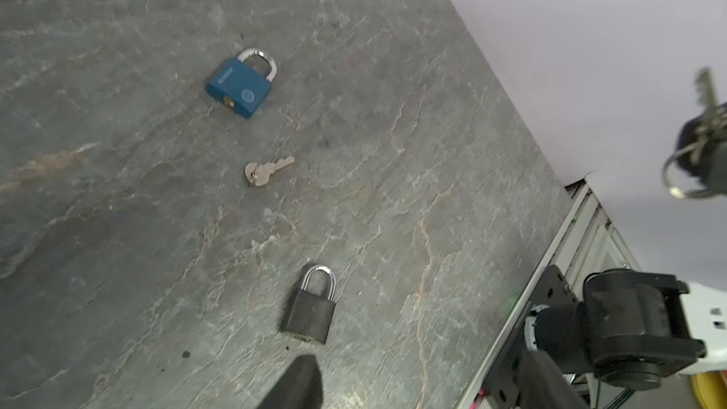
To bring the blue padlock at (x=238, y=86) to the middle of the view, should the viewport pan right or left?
Left
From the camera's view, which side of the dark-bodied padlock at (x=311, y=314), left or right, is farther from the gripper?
Left
